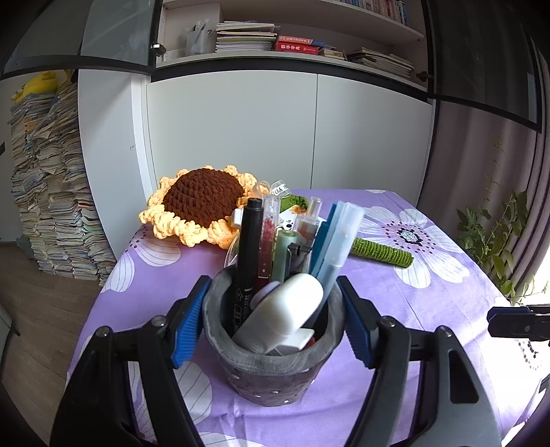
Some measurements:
> If you stretched a string from the point at column 330, row 261 straight to the point at column 162, row 93, how long would it be in mm?
~655 mm.
> If you stretched a string from the point at column 152, row 92 straight to the point at column 252, row 125, how long would it be in mm?
~333 mm.
> If you stretched a string from the point at column 356, row 214 straight to the point at column 305, row 306, how long would it be in mm?
~42 mm.
> Tell which is farther away: the point at column 356, row 214 or the point at column 252, row 125.
The point at column 252, row 125.
> Depth of the point at column 305, row 306 from the viewer in mm?
~74 mm.
> What's the range from the camera to the point at column 152, row 92 in mm?
~454 mm.
> What's the z-distance of the point at column 330, row 261 from the camera in mm?
~88 mm.
> Which one's nearer, the point at column 307, row 275 or the point at column 162, row 93?
The point at column 307, row 275.
